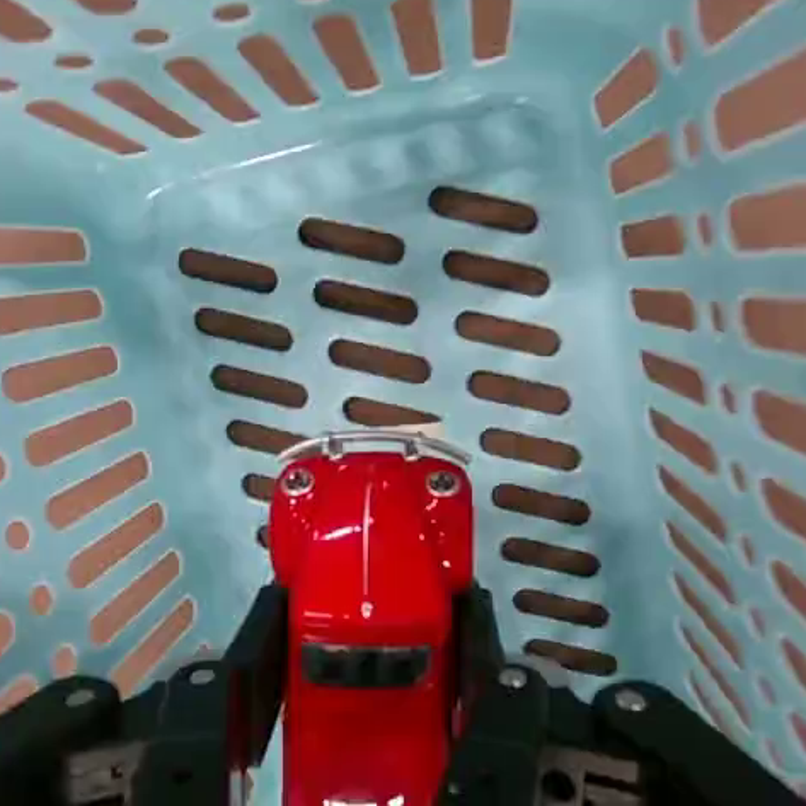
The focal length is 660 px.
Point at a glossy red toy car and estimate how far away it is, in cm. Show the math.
Pixel: (370, 525)
Edges: (290, 619), (452, 619)
Size in pixels = 452 - 290 = 162 px
Real size ≈ 3.1 cm
Depth = focal length · real size / size in pixels = 660 · 3.1 / 162 = 12.6 cm
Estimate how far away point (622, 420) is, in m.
0.24
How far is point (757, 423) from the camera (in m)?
0.14
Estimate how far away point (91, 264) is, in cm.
22.0
